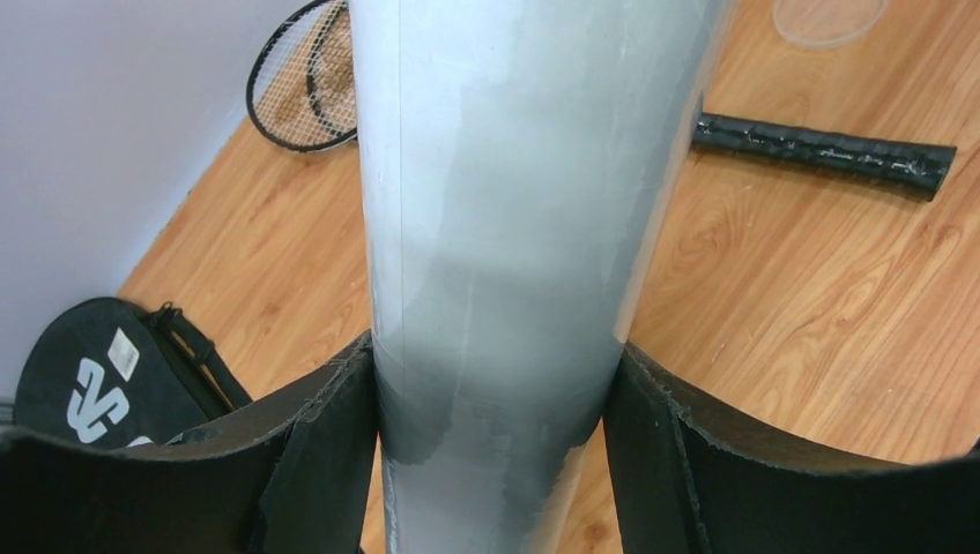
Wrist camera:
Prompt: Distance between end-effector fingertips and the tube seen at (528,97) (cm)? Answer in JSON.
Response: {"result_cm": 9.4}

